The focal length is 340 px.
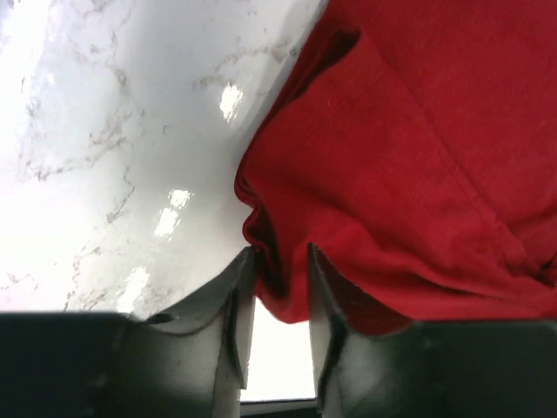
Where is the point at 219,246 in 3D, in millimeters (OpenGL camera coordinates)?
(-34, -19, -181)

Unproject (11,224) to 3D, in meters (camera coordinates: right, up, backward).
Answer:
(-0.109, -0.006, -0.135)

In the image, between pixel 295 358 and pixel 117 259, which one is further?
pixel 295 358

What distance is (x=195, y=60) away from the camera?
0.129 metres

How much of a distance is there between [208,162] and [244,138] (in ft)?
0.064

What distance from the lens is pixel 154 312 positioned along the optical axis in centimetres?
18.8

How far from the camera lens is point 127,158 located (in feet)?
0.455

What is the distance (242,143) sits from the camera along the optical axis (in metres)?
0.155

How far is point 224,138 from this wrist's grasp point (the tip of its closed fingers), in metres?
0.056

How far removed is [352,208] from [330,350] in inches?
4.97

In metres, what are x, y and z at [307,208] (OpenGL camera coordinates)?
(0.012, 0.001, -0.163)

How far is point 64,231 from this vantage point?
0.145 meters

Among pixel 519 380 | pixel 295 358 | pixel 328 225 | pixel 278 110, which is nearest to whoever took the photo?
pixel 519 380

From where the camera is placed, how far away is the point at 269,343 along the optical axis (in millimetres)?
245

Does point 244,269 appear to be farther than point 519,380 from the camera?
Yes

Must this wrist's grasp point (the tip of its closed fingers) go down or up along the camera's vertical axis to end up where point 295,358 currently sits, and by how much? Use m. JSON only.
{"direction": "down", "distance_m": 0.099}

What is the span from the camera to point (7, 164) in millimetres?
123

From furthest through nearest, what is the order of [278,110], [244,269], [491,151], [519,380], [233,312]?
[491,151] → [278,110] → [244,269] → [233,312] → [519,380]

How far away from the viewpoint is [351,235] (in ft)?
0.620

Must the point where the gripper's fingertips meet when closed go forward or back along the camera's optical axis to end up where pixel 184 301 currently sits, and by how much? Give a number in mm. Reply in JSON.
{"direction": "back", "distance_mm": 63}

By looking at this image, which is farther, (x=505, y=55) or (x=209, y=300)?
(x=505, y=55)

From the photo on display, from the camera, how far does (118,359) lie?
3.3 cm

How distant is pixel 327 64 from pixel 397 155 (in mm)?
65

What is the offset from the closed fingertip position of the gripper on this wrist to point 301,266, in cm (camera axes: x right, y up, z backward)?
(1.0, -0.8, -1.3)

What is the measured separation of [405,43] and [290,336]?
0.201 meters

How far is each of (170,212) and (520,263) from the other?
0.889 ft

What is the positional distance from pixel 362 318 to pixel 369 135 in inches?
4.63
